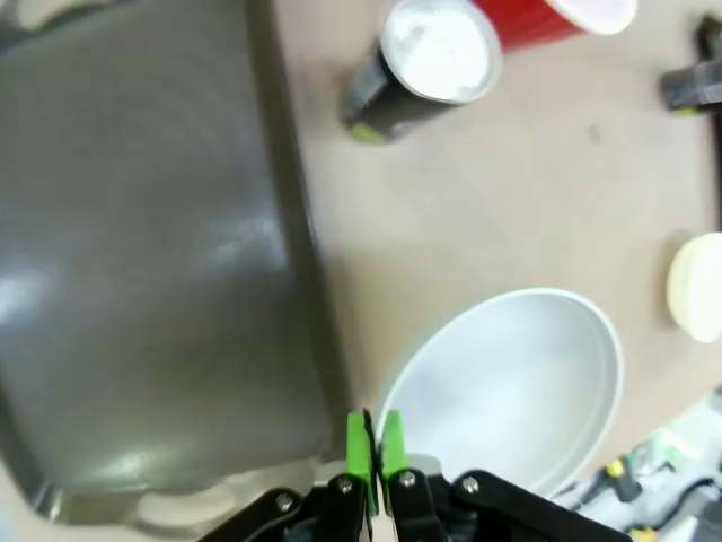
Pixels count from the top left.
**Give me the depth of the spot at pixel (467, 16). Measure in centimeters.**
14.3 cm.

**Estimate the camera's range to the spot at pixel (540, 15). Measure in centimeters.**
18.2 cm.

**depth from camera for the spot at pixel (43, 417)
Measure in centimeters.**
22.9 cm.

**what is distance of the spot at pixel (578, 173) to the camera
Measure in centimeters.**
30.2 cm.

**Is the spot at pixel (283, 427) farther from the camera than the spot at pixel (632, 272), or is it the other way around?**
The spot at pixel (632, 272).

